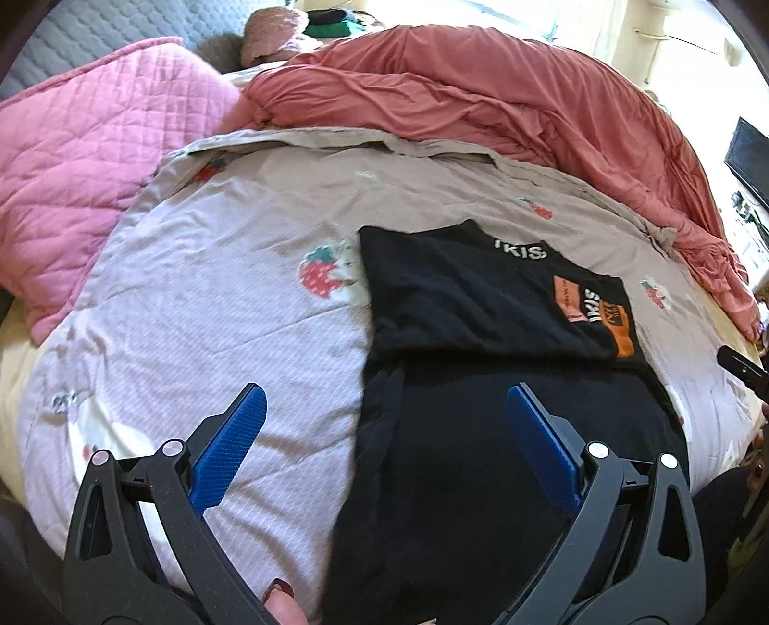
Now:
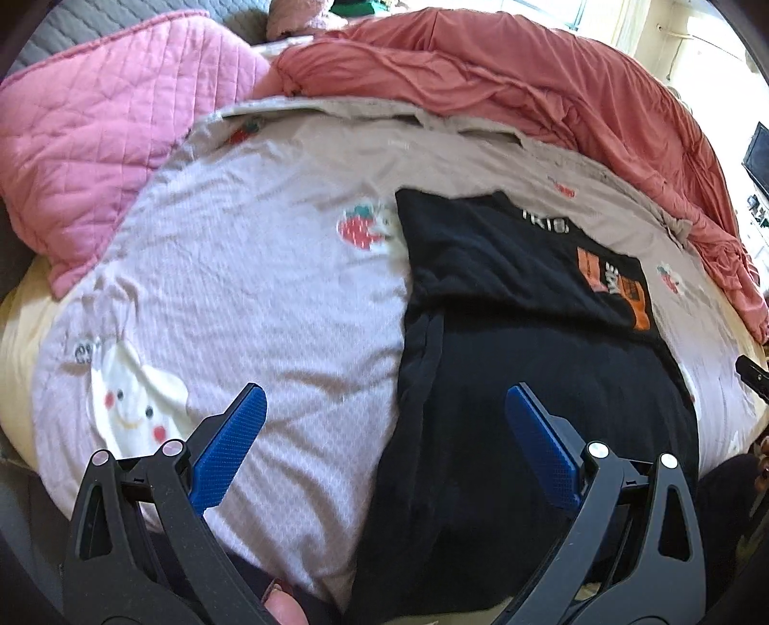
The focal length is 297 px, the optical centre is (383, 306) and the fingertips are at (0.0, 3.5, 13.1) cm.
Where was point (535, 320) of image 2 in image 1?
[505, 365]
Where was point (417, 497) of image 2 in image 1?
[374, 557]
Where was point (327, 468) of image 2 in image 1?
[287, 526]
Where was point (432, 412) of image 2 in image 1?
[390, 473]
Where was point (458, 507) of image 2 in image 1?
[418, 563]
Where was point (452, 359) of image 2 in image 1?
[411, 417]
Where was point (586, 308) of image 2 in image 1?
[562, 345]
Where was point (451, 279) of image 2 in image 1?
[411, 329]
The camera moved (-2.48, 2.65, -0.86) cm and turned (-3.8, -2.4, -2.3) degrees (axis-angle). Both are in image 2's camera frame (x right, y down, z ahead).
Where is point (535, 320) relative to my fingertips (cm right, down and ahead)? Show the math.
In image 1: (505, 365)
Lens distortion: too large to triangulate
Estimated depth ≈ 24.8 cm
Right of the camera ≈ 14.0 cm
Down from the camera ≈ 1.3 cm
Offset = (right, down, depth) - fingertips = (14.0, 1.3, 24.8) - (0.0, 3.5, 13.1) = (14.0, -2.2, 11.7) cm
Between the fingers? no
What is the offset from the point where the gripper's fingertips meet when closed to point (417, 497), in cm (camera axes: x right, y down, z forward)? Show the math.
In image 1: (374, 557)
Lens distortion: too large to triangulate
Estimated depth ≈ 14.4 cm
Right of the camera ≈ 1.9 cm
Down from the camera ≈ 11.0 cm
Offset = (right, down, depth) - fingertips = (1.9, 11.0, 14.4) - (0.0, 3.5, 13.1) = (1.9, 7.5, 1.3) cm
Between the fingers? no
